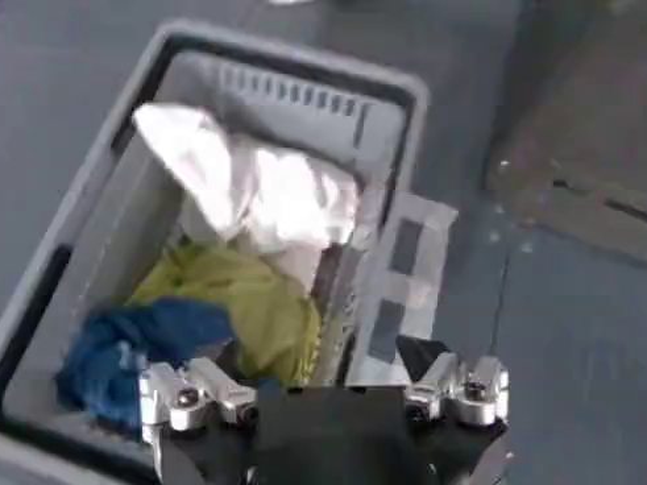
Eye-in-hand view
Looking through the camera, the spot at 150,211 is about 0.523 m away.
Looking through the camera, the spot at 295,66 is about 0.492 m away.
Looking through the camera, the spot at 11,352 is about 0.383 m away.
Looking through the camera, the spot at 493,78 is about 0.762 m away.
Looking through the camera, the spot at 612,328 is about 0.590 m away.
